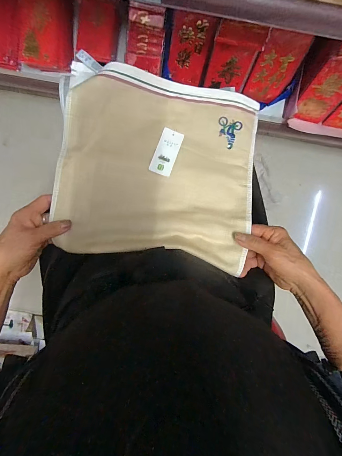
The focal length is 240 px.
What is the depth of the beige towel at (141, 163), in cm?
36.0
